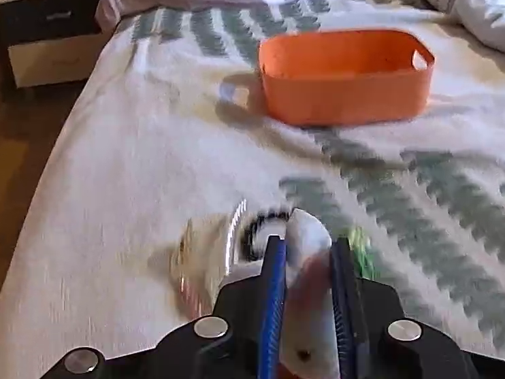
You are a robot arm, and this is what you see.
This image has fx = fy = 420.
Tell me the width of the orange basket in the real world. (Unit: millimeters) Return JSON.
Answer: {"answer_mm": 182}
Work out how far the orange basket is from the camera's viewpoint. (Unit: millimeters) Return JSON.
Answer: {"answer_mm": 429}
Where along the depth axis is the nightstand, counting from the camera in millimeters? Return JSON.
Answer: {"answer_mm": 1232}
